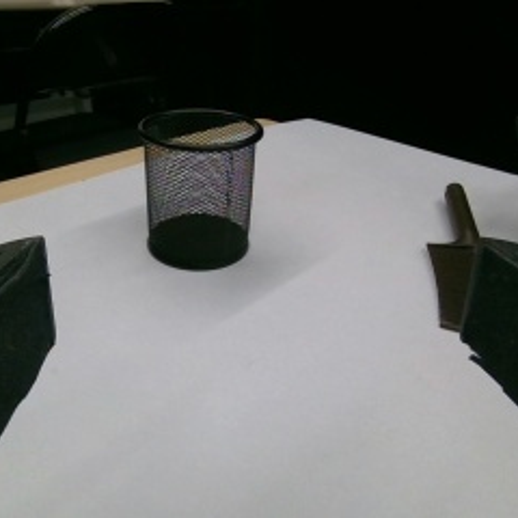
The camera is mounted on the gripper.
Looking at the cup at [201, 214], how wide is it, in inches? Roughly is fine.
About 3 inches, judging by the image.

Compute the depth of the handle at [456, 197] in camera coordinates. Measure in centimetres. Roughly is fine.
Looks like 44 centimetres.

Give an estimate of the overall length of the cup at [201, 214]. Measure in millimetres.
It's 129 millimetres long.

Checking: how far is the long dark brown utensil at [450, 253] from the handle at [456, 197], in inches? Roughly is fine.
3 inches

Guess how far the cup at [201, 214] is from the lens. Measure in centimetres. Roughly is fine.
33 centimetres or so.

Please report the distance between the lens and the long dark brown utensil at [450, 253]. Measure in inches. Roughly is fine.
I'd estimate 15 inches.

